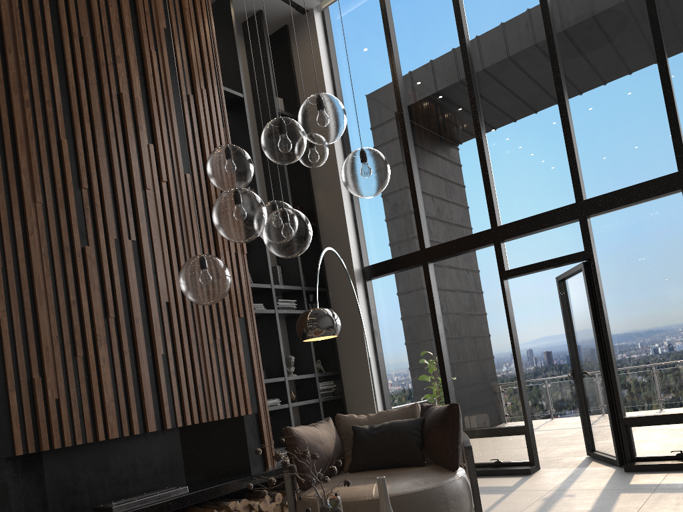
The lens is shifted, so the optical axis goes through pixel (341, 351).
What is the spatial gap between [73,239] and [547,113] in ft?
14.8

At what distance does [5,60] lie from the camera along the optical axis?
4318 millimetres

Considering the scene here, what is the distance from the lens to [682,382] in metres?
5.13

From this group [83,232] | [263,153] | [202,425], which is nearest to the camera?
[83,232]

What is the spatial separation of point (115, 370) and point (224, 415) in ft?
3.78

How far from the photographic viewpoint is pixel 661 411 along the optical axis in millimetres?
5241

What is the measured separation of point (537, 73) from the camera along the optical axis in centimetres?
578

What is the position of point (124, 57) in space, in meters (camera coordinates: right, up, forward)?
(-1.92, 2.59, 5.15)

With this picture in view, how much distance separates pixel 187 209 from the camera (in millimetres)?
5403

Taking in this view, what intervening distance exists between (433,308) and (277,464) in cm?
240

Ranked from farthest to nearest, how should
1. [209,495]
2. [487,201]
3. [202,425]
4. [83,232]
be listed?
[487,201]
[202,425]
[209,495]
[83,232]

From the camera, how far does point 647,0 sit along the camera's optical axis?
200 inches

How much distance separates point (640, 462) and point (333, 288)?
379 cm

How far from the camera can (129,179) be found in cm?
500

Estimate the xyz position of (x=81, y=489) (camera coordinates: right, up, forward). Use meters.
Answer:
(-2.10, -1.12, 4.70)

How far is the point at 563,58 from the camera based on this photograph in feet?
18.4

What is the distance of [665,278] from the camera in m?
5.18

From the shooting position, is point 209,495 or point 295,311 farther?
point 295,311

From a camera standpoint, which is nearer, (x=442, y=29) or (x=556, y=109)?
(x=556, y=109)

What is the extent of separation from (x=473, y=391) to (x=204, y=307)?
2983 millimetres

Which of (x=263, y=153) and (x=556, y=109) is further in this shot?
(x=263, y=153)

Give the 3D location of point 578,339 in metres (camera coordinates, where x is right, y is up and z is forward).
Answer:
(2.49, 0.12, 6.12)

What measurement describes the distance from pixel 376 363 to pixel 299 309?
112cm
